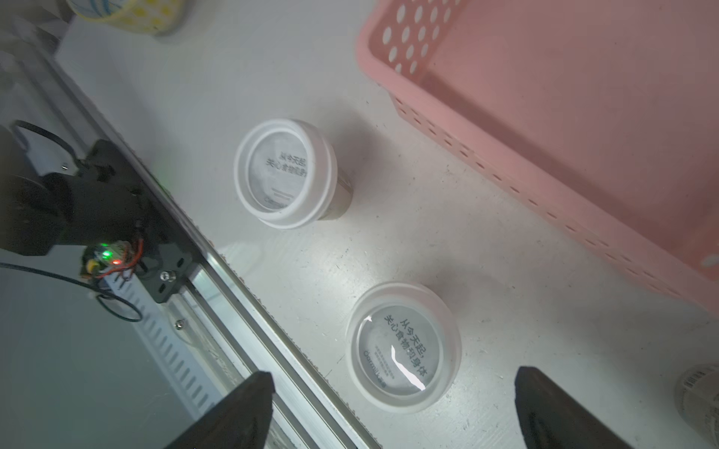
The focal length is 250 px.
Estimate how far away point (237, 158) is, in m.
0.170
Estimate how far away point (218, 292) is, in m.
0.259
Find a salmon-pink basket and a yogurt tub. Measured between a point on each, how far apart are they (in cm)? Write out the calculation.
Salmon-pink basket: at (567, 94), depth ≈ 19.5 cm
Yogurt tub: at (293, 188), depth ≈ 16.2 cm
Offset in the image plane ≈ 21.5 cm
Depth offset = 19.5 - 16.2 = 3.3 cm
Total distance = √(offset in the image plane² + depth offset²) = √(21.5² + 3.3²) = 21.8 cm
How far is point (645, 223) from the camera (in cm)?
18.0
